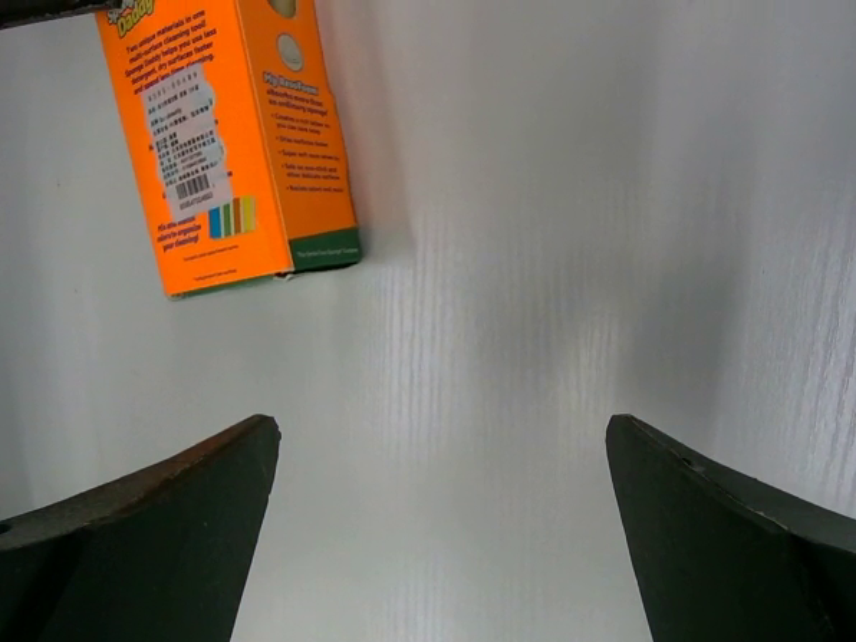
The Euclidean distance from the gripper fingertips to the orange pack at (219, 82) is 147 mm.
